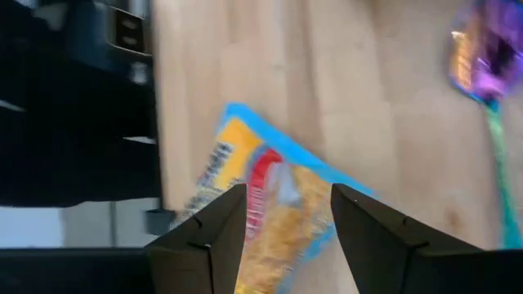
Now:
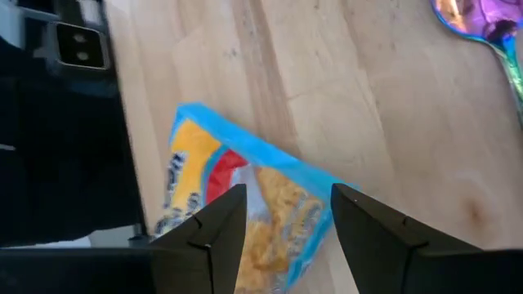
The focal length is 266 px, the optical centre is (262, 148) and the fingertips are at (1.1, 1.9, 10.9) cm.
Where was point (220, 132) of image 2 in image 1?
[261, 132]
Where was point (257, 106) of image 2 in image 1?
[294, 115]
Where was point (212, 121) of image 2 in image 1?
[257, 123]
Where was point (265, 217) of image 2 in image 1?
[297, 204]
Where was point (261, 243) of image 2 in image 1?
[291, 224]
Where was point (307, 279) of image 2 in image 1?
[326, 256]
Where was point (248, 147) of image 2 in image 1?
[285, 147]
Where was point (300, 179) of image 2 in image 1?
[330, 179]
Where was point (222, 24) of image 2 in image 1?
[272, 40]
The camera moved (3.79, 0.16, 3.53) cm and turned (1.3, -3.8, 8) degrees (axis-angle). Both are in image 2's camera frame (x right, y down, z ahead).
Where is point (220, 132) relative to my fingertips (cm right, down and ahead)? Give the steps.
Same point in image 1: (261, 132)
Lens distortion: small
Corrected for the turn = (261, 132) rotated by (-1.3, 3.8, -8) degrees = (277, 137)
Parallax in x = 277 - 220 = 57 px
Pixels from centre = 277 - 262 = 15 px
Depth = (focal length × move right - pixels from centre × move ahead) / parallax = (266 × 3.79 - 15 × 3.53) / 57 = (1008.14 - 52.95) / 57 = 955.19 / 57 = 16.8 cm
Right of the camera = (x - centre x) × depth / focal length = (220 - 262) × 16.8 / 266 = -2.7 cm
Down from the camera = (y - centre y) × depth / focal length = (132 - 148) × 16.8 / 266 = -1.0 cm
From the fingertips = (right, down, depth) - fingertips = (-2.7, -1.0, 16.8) - (1.1, 1.9, 10.9) = (-3.8, -2.9, 5.9) cm
Between the fingers? no
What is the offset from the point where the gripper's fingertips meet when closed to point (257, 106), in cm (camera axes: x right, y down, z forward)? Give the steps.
Same point in image 1: (294, 115)
Lens distortion: small
Corrected for the turn = (294, 115) rotated by (-1.3, 3.8, -8) degrees = (307, 115)
Parallax in x = 307 - 257 = 50 px
Pixels from centre = 307 - 262 = 45 px
Depth = (focal length × move right - pixels from centre × move ahead) / parallax = (266 × 3.79 - 45 × 3.53) / 50 = (1008.14 - 158.85) / 50 = 849.29 / 50 = 17.0 cm
Right of the camera = (x - centre x) × depth / focal length = (257 - 262) × 17.0 / 266 = -0.3 cm
Down from the camera = (y - centre y) × depth / focal length = (106 - 148) × 17.0 / 266 = -2.7 cm
From the fingertips = (right, down, depth) - fingertips = (-0.3, -2.7, 17.0) - (1.1, 1.9, 10.9) = (-1.4, -4.6, 6.1) cm
Between the fingers? no
